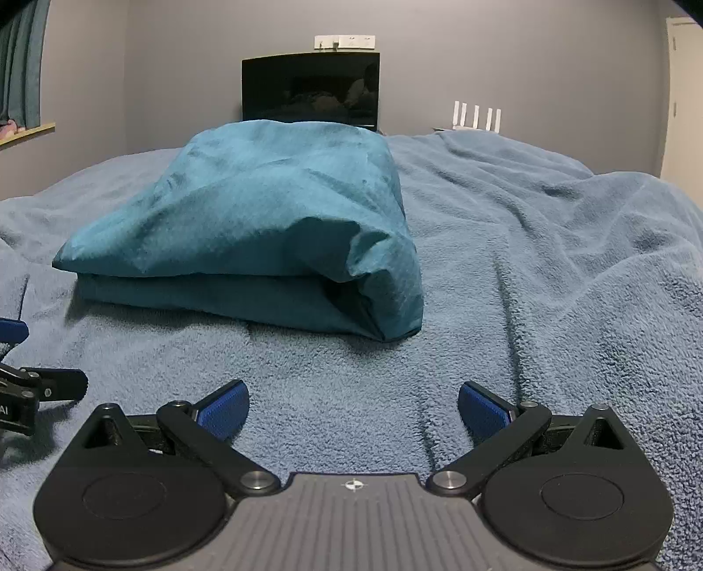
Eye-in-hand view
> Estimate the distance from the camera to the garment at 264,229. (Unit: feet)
0.4
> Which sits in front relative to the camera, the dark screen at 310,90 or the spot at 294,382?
spot at 294,382
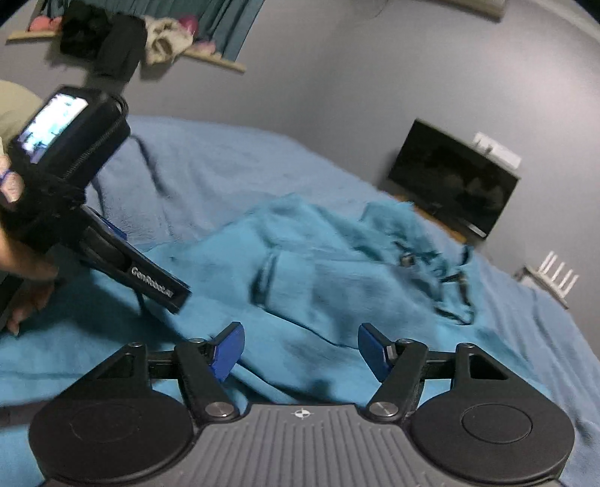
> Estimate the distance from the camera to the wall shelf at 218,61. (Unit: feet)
5.0
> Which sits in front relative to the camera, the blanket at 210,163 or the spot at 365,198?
blanket at 210,163
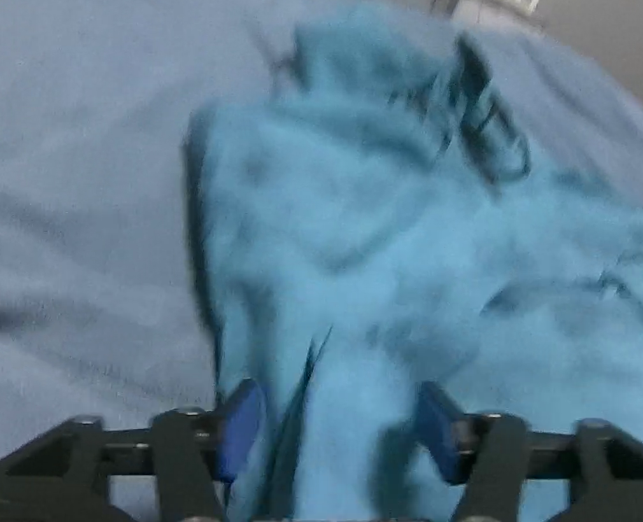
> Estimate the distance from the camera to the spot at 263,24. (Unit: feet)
1.9
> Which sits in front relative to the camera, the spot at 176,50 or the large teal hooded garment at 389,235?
large teal hooded garment at 389,235
